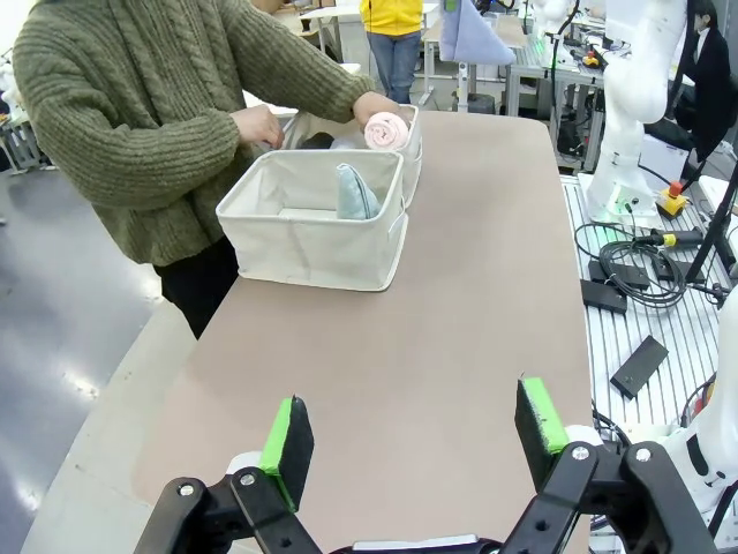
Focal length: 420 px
How far off is the pale teal folded towel @ (354, 192) from whoever took this picture? (Unit: inches) Leave out the unit.
Answer: 22.9
How far off is the pink rolled towel @ (389, 132) from whoever took this picture? (Unit: inches) Leave out the unit.
Answer: 29.6
How far off is the surface at (386, 148) from whoever took this picture? (Unit: inches) Leave out the unit.
Answer: 30.3
How far off is the surface at (362, 58) from whoever took this picture? (Unit: inches) Leave out the unit.
Answer: 151.3
